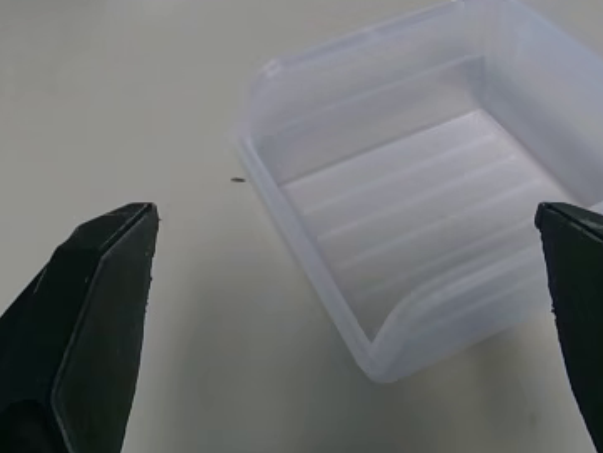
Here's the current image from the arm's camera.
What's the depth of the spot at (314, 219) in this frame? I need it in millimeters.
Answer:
Somewhere near 222 mm.
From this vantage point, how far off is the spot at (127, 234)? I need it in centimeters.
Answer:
That's 10.5 cm.
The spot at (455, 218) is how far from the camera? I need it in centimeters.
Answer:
The depth is 21.8 cm.
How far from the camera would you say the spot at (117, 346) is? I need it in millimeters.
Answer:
The camera is 98 mm from the spot at (117, 346).
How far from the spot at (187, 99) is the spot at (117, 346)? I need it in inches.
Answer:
7.8 in
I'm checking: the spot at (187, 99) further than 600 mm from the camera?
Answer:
No.
